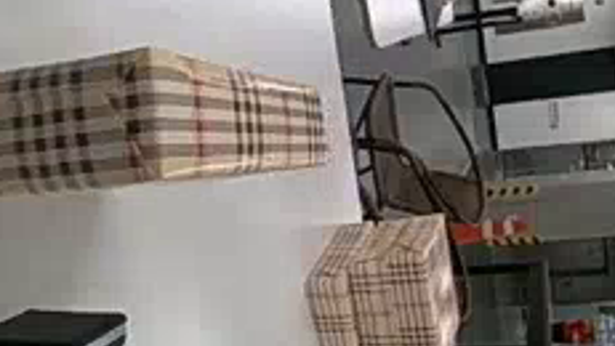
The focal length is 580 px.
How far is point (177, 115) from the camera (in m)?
0.138
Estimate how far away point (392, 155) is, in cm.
204.7
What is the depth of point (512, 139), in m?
8.583
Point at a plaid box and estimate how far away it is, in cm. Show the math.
Position in the image: (134, 115)
Endpoints: (104, 58), (117, 185)
Size in the image = √((117 - 104)² + (185 - 58)²) = 128 px
Physical size ≈ 3.0 cm
Distance = focal length · physical size / size in the image = 580 · 3.0 / 128 = 13.6 cm
